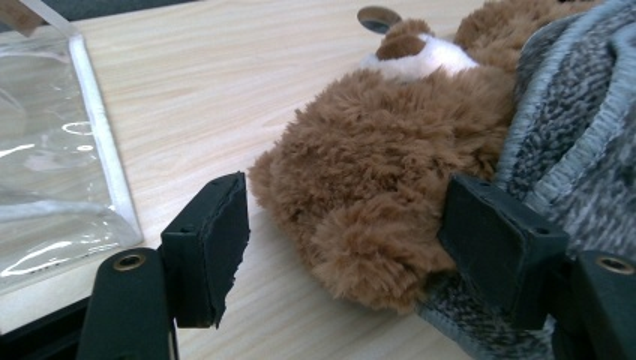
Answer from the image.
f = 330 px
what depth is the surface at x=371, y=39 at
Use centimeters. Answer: approximately 32.0 cm
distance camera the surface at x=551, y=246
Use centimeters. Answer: approximately 7.1 cm
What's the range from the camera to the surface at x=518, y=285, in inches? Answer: approximately 2.9 in
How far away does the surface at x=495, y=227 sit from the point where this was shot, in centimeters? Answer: approximately 8.2 cm
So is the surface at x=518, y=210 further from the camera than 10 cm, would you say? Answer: no
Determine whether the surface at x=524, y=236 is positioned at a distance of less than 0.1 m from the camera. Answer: yes
